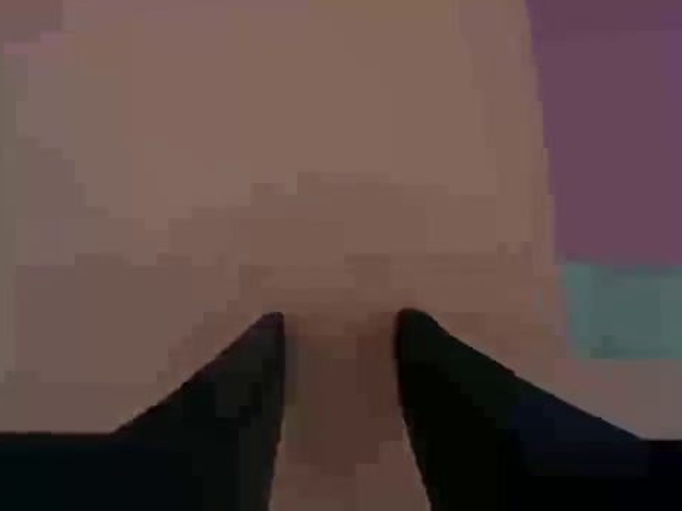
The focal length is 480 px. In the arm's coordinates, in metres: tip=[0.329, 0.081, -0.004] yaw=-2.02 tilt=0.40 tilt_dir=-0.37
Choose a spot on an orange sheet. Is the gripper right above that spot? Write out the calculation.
Orange sheet: at (255, 173)
Where the gripper would land: (332, 327)
Error right in the picture ≈ -0.019 m
Error up in the picture ≈ 0.037 m
Picture right, in the arm's axes = (cos(yaw), sin(yaw)) = (cos(-2.02), sin(-2.02)) = (-0.434, -0.901)
Picture up, in the arm's axes = (-sin(yaw), cos(yaw)) = (0.901, -0.434)
Move = error right × picture right + error up × picture up = -0.019 × (-0.434, -0.901) + 0.037 × (0.901, -0.434) = (0.042, 0.001) m
Target = tip + move = (0.329, 0.081) + (0.042, 0.001) = (0.371, 0.082) m
Length of the move = √(0.042² + 0.001²) = 0.042 m
Lined up (within 0.02 m)? 0.042 ≥ 0.02, so no
